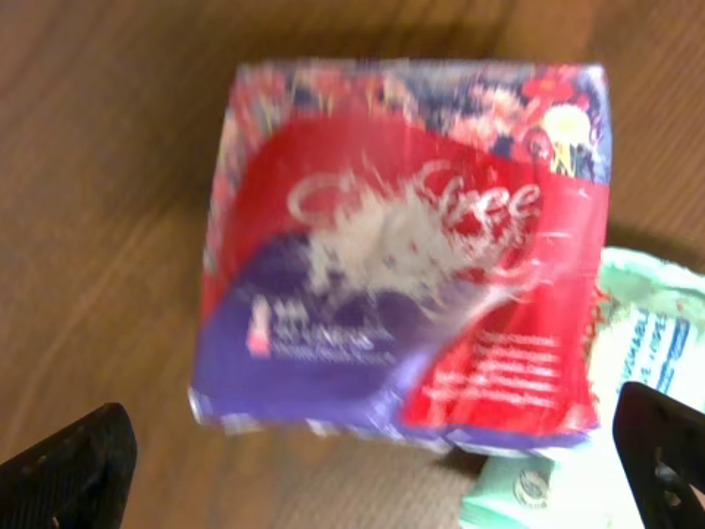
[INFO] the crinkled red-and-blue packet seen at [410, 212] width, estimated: 12.4cm
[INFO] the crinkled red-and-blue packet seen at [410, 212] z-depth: 14.7cm
